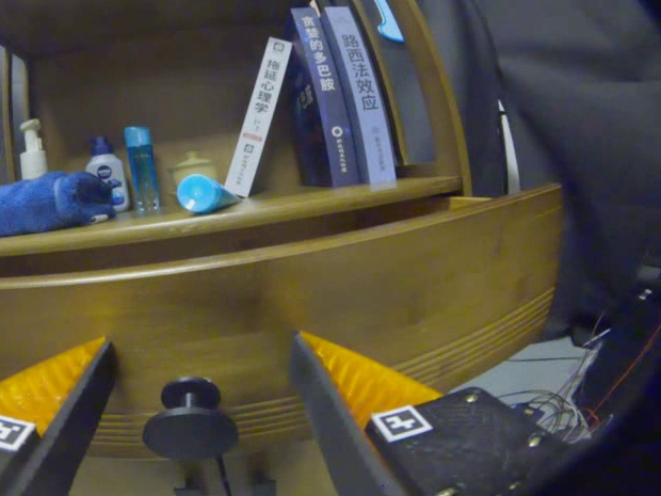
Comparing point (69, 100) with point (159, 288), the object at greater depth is point (69, 100).
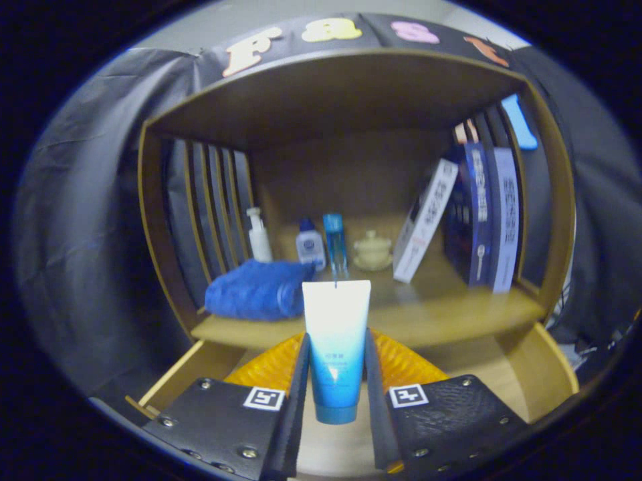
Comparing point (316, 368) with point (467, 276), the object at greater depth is point (467, 276).
